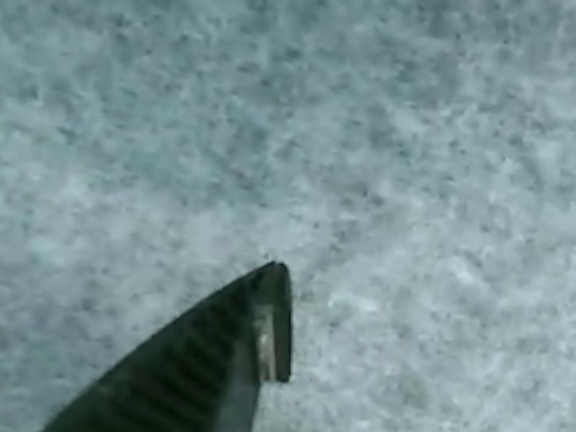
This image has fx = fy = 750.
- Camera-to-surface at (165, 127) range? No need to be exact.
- 13 cm.
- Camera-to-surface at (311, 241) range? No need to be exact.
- 14 cm.
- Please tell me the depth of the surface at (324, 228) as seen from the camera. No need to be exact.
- 14 cm.
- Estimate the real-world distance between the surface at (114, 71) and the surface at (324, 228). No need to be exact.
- 5 cm.
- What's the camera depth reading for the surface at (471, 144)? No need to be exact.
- 13 cm.
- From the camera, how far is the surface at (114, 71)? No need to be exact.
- 13 cm.
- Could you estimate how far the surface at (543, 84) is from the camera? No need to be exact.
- 13 cm.
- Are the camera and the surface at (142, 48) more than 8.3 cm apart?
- Yes.
